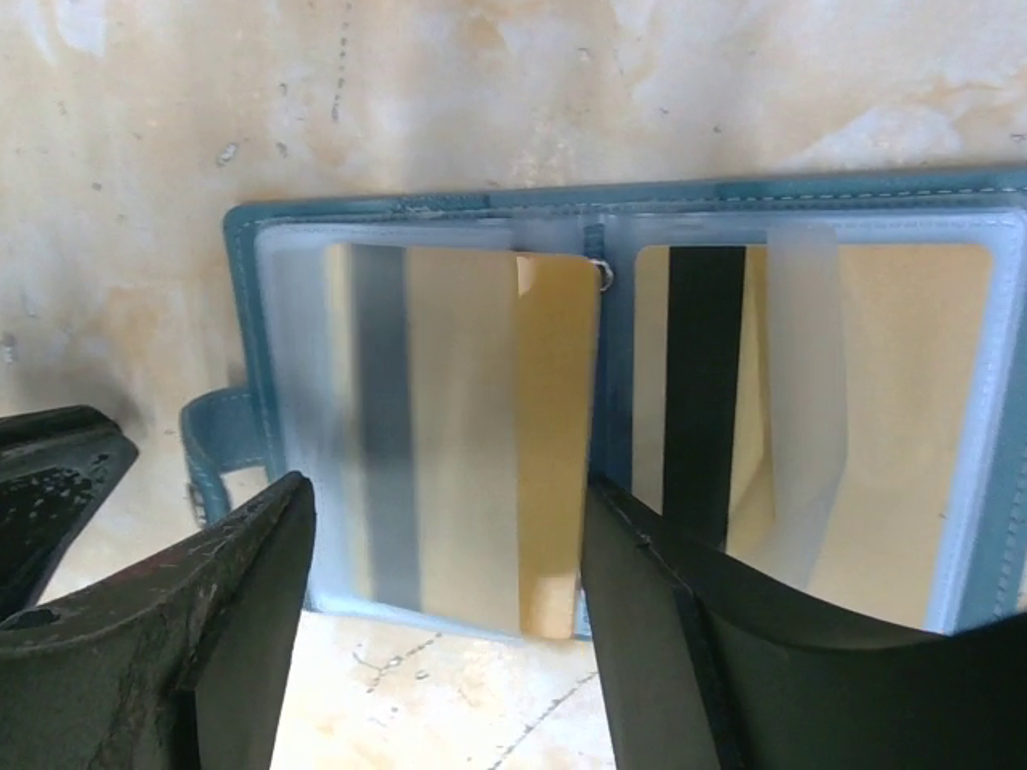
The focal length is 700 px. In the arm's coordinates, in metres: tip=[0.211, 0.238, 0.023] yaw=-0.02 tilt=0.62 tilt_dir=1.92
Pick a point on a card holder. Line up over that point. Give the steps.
Card holder: at (1019, 215)
Spot straight below the gripper: (449, 482)
Error right in the picture ≈ 0.098 m
Error up in the picture ≈ 0.058 m
Picture right, in the arm's axes = (cos(yaw), sin(yaw)) = (cos(-0.02), sin(-0.02)) = (1.000, -0.020)
Picture up, in the arm's axes = (-sin(yaw), cos(yaw)) = (0.020, 1.000)
Move = error right * picture right + error up * picture up = 0.098 * (1.000, -0.020) + 0.058 * (0.020, 1.000) = (0.099, 0.056) m
New position = tip + move = (0.211, 0.238) + (0.099, 0.056) = (0.310, 0.294) m
Length of the move = sqrt(0.099^2 + 0.056^2) = 0.114 m
Lined up to begin with (within 0.02 m)? 0.114 >= 0.02, so no
